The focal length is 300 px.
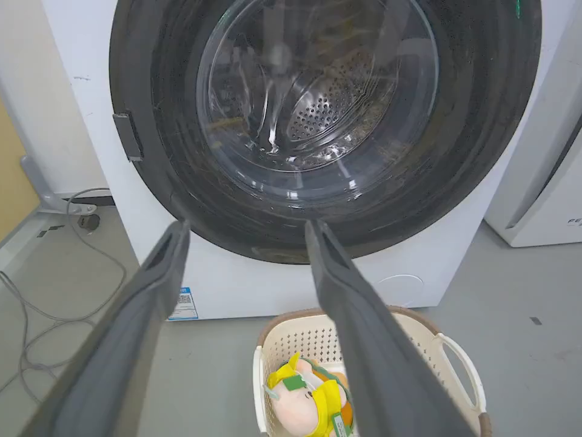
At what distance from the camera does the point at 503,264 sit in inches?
32.62

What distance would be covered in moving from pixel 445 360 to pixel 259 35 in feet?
1.740

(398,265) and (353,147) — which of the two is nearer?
(353,147)

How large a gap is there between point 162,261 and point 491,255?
96.6 cm

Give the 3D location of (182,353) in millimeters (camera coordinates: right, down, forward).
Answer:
(-229, 286, 607)

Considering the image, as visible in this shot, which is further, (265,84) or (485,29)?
(265,84)

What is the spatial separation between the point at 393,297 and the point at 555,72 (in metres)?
0.594

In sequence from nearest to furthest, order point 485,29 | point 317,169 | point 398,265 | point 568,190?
point 485,29
point 317,169
point 398,265
point 568,190

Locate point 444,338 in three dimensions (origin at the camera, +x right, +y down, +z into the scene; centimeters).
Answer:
(23.1, 18.3, 48.0)

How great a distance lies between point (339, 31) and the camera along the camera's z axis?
0.369m

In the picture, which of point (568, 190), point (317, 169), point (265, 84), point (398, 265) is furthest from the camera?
point (568, 190)

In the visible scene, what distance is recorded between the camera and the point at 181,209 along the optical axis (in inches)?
16.50

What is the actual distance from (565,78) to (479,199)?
0.397 meters

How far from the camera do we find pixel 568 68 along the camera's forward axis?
0.632m

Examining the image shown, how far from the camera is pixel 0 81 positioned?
72.0 centimetres

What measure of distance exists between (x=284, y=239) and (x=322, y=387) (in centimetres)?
22.0

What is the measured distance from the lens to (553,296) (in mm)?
747

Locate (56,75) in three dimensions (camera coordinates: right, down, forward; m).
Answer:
(-0.665, -0.407, 0.738)

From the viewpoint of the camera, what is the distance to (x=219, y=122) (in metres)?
0.406

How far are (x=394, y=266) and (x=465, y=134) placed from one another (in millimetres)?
276

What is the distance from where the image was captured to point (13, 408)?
1.636 feet

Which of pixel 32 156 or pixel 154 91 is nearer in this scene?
pixel 154 91

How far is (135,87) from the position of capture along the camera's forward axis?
12.44 inches
